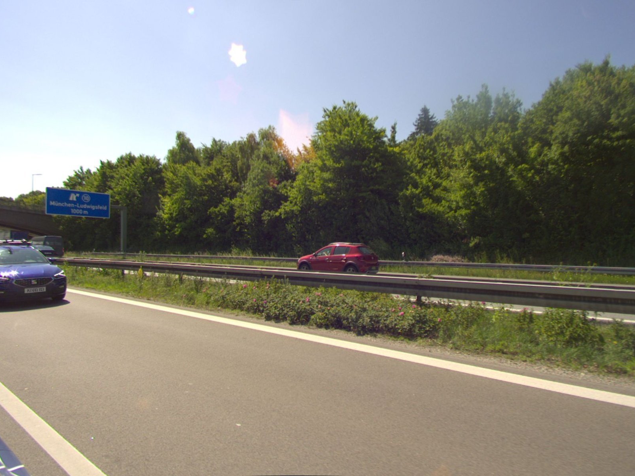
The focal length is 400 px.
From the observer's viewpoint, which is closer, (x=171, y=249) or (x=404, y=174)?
(x=404, y=174)

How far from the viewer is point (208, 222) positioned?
51.8 metres

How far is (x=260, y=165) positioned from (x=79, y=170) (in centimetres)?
5009

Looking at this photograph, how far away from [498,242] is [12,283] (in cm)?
2649

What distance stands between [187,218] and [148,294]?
1629 inches

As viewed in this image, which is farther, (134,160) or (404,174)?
(134,160)

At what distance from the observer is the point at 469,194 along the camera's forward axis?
92.8ft

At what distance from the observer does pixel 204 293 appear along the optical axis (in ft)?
36.3

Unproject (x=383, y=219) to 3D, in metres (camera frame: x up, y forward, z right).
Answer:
(1.48, 32.95, 5.36)

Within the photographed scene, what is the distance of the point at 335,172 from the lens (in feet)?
116

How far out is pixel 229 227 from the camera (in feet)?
148

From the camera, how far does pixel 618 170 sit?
22692 mm

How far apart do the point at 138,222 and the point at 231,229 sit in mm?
21813

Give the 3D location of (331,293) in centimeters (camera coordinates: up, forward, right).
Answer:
(-113, 829, 28)

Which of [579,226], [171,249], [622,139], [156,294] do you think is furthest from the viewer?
[171,249]

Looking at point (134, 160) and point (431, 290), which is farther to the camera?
point (134, 160)

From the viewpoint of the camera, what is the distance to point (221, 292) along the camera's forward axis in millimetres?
9894

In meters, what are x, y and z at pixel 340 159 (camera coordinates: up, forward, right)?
(6.77, 35.23, 1.97)

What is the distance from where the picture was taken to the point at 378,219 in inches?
1305

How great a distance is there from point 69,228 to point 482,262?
238ft

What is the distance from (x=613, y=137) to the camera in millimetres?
22574

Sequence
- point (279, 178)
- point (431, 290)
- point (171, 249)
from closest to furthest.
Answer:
1. point (431, 290)
2. point (279, 178)
3. point (171, 249)

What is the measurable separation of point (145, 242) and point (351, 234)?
34.1 m
